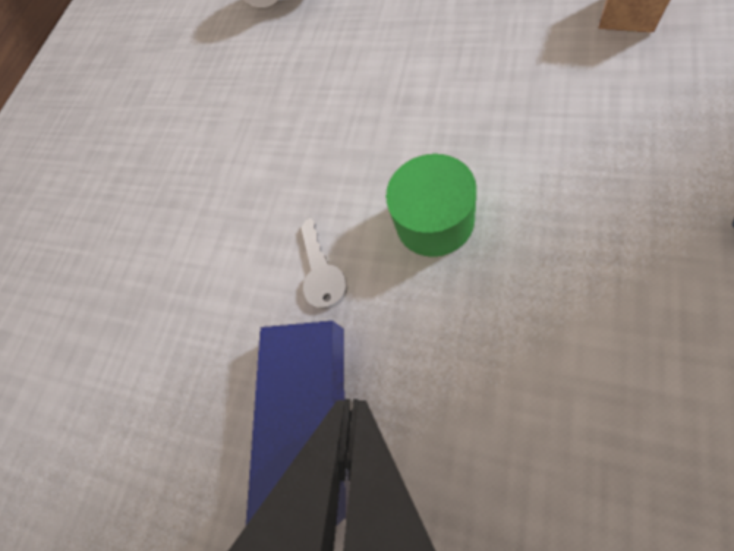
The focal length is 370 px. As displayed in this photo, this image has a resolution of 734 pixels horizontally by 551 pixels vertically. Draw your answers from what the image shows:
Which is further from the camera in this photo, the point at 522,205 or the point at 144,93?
the point at 144,93

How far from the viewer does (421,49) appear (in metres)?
0.207

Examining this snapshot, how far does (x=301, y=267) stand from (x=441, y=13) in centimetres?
16.8

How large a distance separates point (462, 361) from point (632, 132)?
127 mm

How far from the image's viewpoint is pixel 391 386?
14.9 centimetres

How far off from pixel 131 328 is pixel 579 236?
0.212m

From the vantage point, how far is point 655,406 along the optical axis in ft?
0.412

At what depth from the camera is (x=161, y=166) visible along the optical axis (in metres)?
0.223

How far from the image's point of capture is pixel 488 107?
183 millimetres

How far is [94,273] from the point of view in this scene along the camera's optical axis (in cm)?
20.7

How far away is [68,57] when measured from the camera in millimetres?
285

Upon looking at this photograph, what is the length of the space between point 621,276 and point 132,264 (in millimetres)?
232

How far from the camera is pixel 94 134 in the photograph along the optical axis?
0.811ft

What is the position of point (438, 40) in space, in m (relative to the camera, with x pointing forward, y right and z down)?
(0.206, 0.041, -0.132)

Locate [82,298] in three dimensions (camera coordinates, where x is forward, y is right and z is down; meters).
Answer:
(0.203, -0.149, 0.012)
